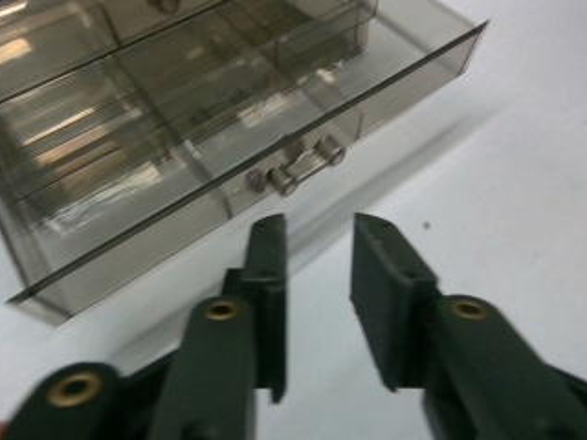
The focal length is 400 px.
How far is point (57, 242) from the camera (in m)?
0.206
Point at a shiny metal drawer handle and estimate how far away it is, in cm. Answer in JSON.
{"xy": [323, 156], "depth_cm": 16.9}
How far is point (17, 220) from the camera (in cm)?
16.4
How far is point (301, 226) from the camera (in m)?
0.205
